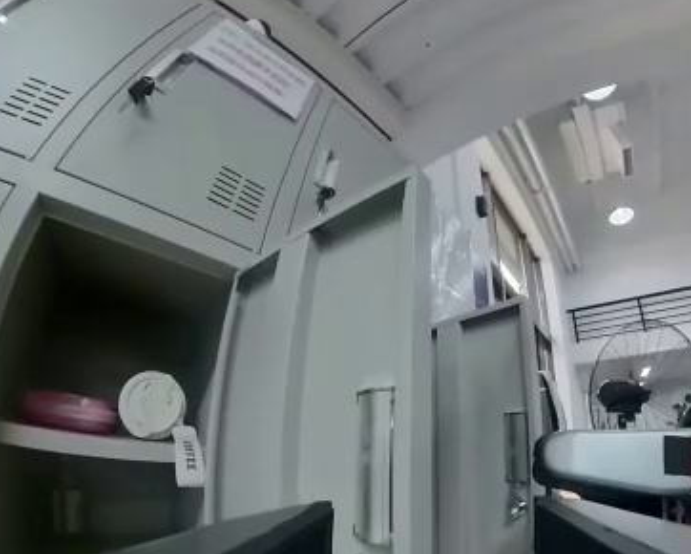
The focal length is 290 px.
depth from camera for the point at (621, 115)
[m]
about 2.91 meters
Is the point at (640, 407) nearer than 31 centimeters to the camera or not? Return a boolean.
false
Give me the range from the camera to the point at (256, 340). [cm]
about 29 centimeters
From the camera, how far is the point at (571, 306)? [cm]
about 456 centimeters
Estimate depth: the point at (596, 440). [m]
about 0.09 meters
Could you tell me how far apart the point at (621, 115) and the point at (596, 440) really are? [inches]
about 208 inches
